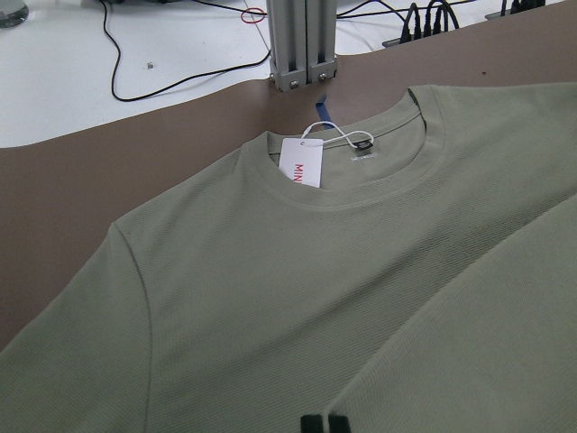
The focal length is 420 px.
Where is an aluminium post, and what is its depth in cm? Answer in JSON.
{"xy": [302, 41], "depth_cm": 40.5}
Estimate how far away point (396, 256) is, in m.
0.345
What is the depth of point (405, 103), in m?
0.436
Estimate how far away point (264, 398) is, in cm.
29.2
